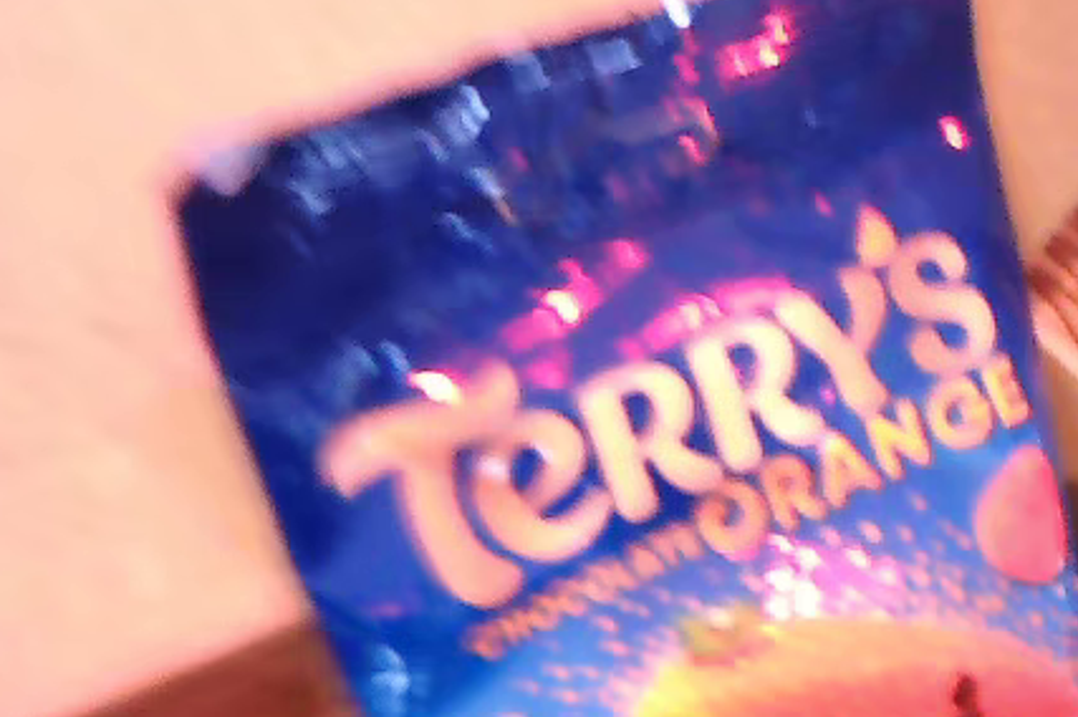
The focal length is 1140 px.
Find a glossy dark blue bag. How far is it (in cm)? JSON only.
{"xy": [622, 339], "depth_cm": 13.3}
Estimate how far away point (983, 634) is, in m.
0.148
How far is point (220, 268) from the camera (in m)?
0.115
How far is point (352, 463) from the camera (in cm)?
12.3
